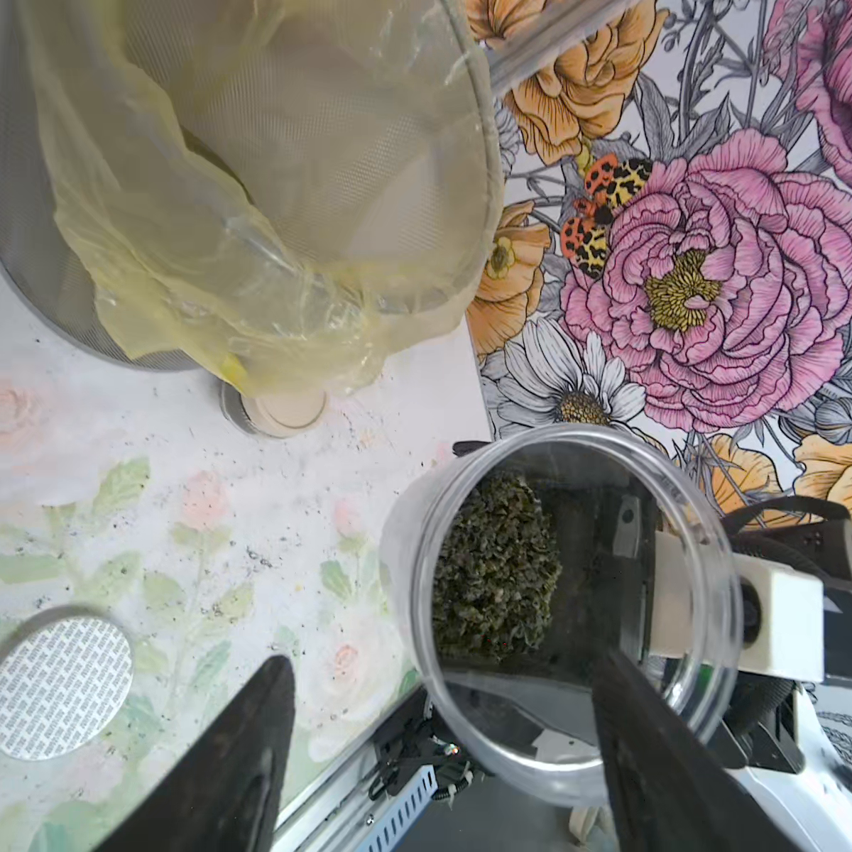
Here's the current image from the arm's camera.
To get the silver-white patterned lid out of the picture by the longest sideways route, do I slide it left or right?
right

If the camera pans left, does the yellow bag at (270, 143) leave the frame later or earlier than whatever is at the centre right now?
later

